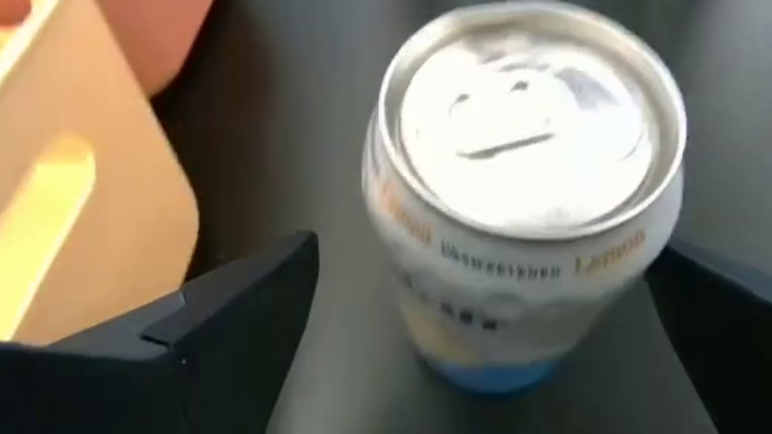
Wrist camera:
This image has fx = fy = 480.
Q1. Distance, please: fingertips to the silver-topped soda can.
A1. ~3.2 centimeters.

